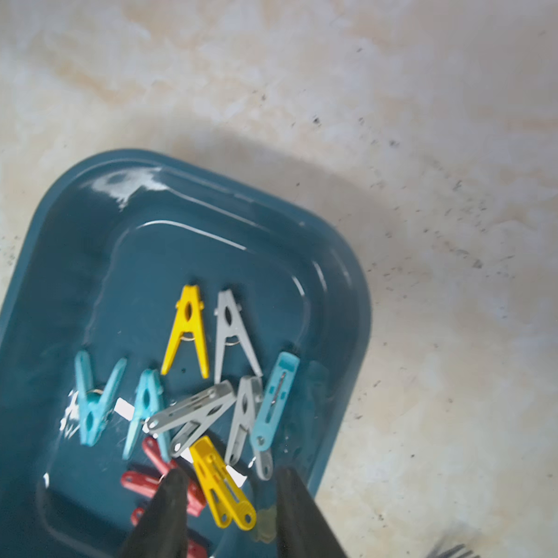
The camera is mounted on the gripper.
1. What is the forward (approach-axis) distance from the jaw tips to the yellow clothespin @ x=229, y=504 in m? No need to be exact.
Roughly 0.05m ahead of the tips.
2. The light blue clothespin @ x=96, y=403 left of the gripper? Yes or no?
Yes
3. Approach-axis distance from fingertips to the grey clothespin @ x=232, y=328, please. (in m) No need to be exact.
It's 0.11m.
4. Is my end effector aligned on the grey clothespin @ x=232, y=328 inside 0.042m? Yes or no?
Yes
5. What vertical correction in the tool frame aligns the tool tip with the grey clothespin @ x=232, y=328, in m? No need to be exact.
Go 0.02m down.
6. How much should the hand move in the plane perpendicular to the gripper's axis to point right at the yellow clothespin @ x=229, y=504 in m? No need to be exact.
Translate 0.00m left and 0.11m down.
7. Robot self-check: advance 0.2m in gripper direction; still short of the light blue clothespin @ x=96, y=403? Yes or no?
No
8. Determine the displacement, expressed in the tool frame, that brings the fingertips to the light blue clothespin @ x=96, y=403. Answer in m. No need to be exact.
Shift 0.09m left, 0.06m down and 0.09m forward.
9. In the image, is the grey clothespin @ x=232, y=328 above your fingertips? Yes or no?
Yes.
